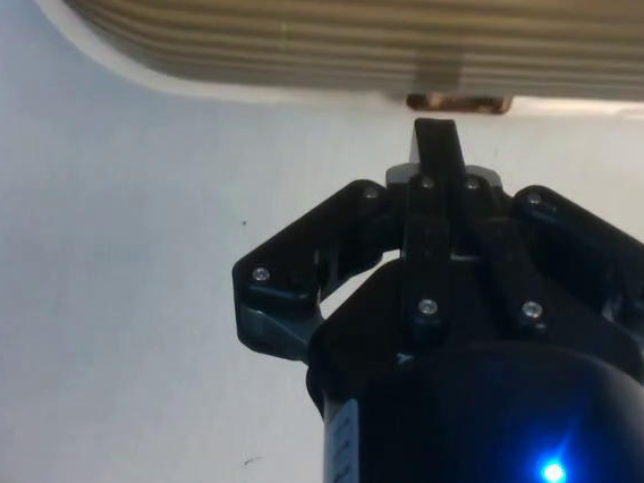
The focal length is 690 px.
the spot at pixel x=132, y=418 distance to camera (cm) = 56
line length the spot at pixel x=43, y=328 to the spot at pixel x=144, y=220 (cm) = 12
camera range to the spot at pixel x=160, y=340 (cm) = 53
